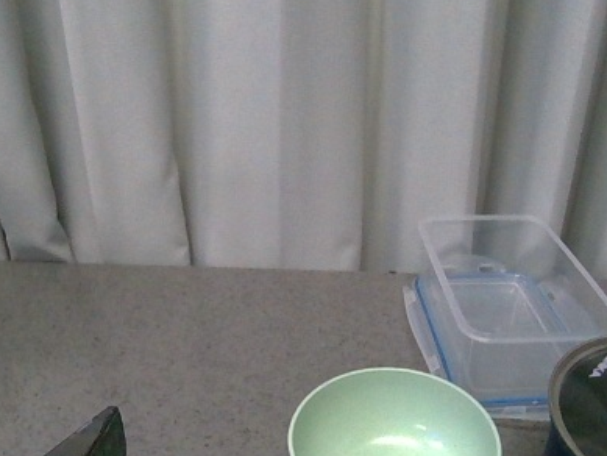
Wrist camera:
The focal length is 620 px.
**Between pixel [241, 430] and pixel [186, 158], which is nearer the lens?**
Pixel [241, 430]

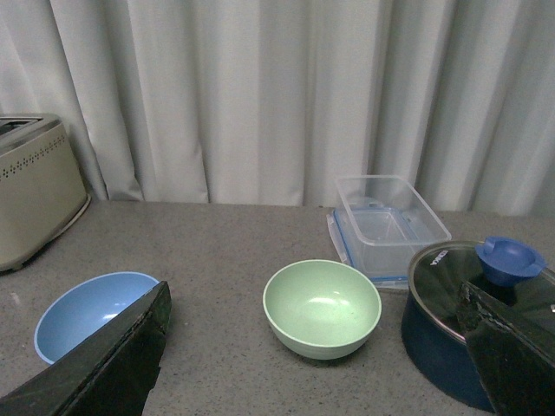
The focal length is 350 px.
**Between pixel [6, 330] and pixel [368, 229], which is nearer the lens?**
Pixel [6, 330]

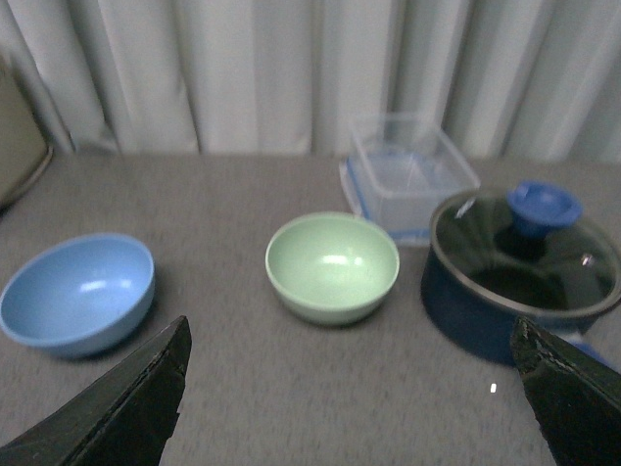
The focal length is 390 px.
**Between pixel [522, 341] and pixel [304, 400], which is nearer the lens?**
Pixel [522, 341]

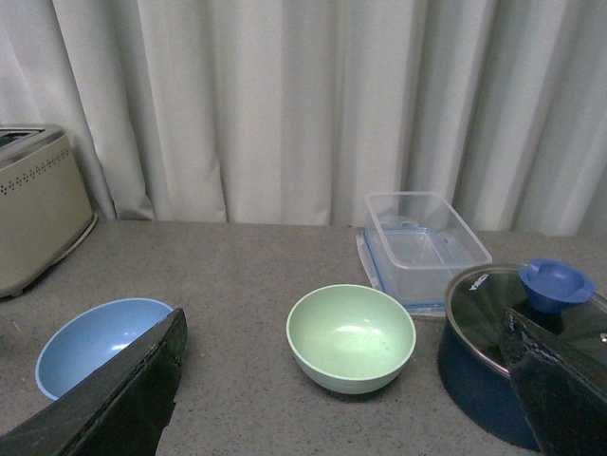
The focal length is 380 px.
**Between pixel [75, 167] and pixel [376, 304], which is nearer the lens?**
Pixel [376, 304]

